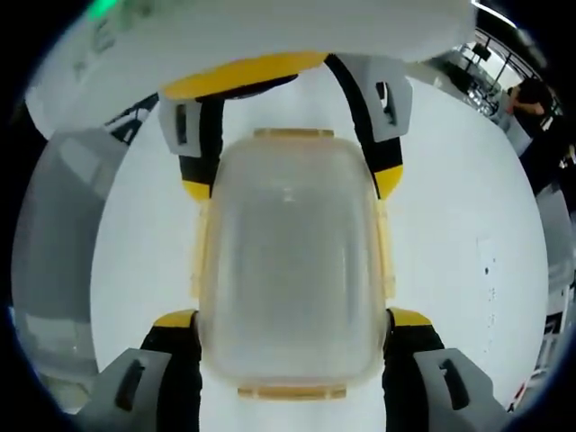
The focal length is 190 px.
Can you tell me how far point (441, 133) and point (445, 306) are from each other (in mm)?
310

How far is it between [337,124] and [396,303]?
0.24m

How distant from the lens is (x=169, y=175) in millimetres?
210

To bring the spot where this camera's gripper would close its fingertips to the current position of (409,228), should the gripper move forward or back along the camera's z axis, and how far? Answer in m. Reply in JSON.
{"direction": "forward", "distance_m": 0.059}

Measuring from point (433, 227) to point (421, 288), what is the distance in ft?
0.26

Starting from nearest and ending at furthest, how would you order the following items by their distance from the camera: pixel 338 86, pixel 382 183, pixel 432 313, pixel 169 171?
pixel 382 183 → pixel 432 313 → pixel 169 171 → pixel 338 86

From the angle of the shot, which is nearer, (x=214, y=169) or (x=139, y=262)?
(x=214, y=169)

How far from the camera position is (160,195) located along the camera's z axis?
7.84 inches

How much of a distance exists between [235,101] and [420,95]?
420 millimetres

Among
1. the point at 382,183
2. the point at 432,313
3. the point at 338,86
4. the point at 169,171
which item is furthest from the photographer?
the point at 338,86

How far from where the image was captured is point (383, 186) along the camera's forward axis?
0.11 meters

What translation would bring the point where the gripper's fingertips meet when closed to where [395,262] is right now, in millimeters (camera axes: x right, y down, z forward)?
(97, -13, 46)

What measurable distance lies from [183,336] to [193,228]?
13.8cm

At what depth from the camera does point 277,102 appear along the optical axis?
0.843ft

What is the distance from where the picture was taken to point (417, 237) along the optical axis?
7.21 inches

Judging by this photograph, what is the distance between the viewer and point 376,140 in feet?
0.28

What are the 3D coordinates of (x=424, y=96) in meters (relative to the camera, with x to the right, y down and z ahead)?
(0.327, -0.306, 0.304)

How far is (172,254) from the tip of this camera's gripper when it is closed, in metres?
0.15

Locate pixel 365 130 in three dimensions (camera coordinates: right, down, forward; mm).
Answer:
(38, -46, 83)

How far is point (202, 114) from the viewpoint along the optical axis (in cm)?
7.7

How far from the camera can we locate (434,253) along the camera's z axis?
17.6 cm

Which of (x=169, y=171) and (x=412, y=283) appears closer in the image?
(x=412, y=283)

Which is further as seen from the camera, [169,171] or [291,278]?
[169,171]

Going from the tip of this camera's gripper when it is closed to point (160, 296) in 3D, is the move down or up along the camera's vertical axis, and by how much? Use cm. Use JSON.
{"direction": "down", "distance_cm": 2.5}

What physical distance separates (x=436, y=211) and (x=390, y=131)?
7.24 inches

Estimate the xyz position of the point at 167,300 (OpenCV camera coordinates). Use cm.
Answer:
(-12.9, 8.2, 15.8)

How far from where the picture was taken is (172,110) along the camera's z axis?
70 millimetres
